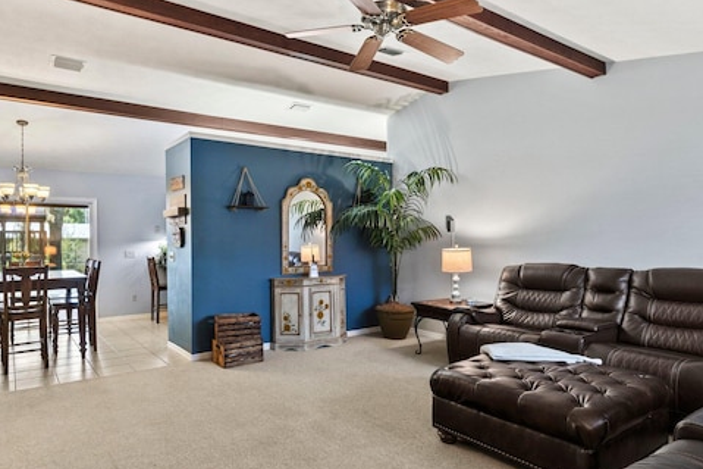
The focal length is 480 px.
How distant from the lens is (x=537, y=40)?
410cm

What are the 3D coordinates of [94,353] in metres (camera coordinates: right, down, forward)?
(-2.78, 1.28, 4.88)

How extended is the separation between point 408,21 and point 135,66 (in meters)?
2.84

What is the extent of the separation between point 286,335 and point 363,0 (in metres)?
3.43

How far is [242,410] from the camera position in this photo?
3.28m

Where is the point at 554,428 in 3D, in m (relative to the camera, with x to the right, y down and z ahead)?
(0.94, 0.91, 2.31)

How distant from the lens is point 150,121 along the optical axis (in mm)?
5884

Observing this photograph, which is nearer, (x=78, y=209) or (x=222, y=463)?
(x=222, y=463)

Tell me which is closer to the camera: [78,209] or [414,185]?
[414,185]

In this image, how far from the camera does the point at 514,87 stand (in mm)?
5340

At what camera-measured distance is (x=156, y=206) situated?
310 inches

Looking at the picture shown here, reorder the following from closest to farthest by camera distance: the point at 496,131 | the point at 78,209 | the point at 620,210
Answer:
the point at 620,210, the point at 496,131, the point at 78,209

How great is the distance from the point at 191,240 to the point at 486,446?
132 inches

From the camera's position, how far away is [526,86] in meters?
5.25

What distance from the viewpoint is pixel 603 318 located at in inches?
158

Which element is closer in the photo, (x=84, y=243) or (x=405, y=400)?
(x=405, y=400)

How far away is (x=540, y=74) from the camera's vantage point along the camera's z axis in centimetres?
513

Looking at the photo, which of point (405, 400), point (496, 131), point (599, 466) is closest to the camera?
point (599, 466)

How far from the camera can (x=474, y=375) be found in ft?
9.12

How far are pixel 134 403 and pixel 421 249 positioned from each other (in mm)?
3921

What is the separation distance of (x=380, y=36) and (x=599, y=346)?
2.65 metres

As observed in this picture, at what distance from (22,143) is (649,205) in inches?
283

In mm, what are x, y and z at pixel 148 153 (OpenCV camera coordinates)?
(-3047, -1205, 7004)
